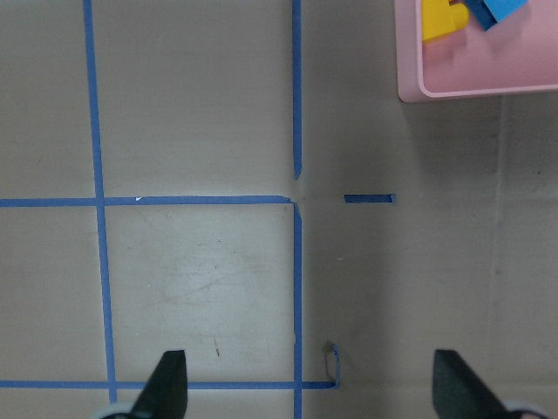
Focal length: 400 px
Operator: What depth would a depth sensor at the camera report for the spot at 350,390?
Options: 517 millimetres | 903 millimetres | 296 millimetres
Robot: 517 millimetres
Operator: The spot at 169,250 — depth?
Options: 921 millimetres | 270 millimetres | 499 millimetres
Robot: 499 millimetres
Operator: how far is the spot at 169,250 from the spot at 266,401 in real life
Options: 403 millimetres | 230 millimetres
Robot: 230 millimetres
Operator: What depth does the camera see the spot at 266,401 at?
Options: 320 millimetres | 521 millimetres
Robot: 521 millimetres
